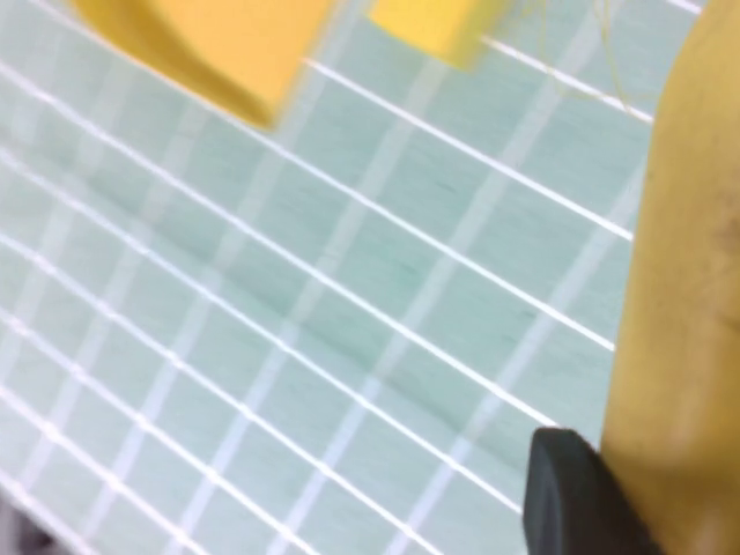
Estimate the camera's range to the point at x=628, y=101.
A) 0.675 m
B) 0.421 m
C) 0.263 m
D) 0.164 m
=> C
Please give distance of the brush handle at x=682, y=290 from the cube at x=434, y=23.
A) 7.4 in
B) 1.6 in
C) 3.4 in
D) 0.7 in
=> A
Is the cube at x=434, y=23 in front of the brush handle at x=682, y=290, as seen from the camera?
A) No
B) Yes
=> A
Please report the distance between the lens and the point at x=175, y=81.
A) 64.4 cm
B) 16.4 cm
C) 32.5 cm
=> C
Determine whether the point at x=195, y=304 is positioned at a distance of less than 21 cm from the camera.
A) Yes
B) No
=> B
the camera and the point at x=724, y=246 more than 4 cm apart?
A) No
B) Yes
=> B
